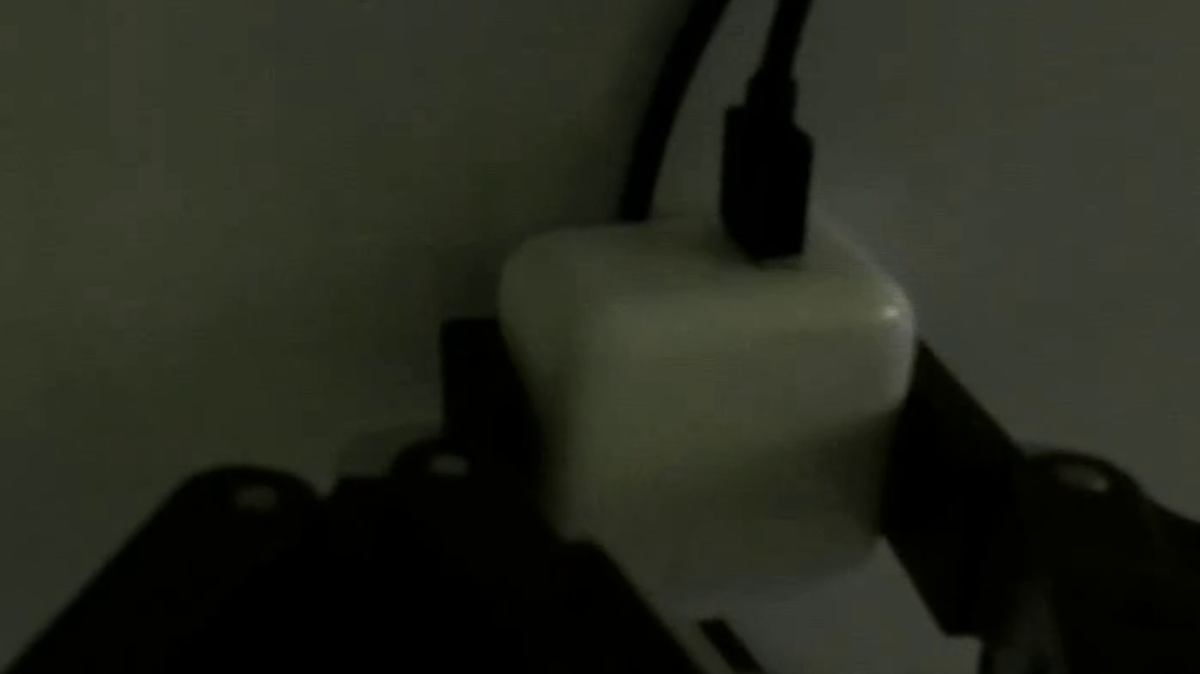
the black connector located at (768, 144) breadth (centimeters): 1.0
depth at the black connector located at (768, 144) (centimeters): 14.0
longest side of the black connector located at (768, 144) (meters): 0.022
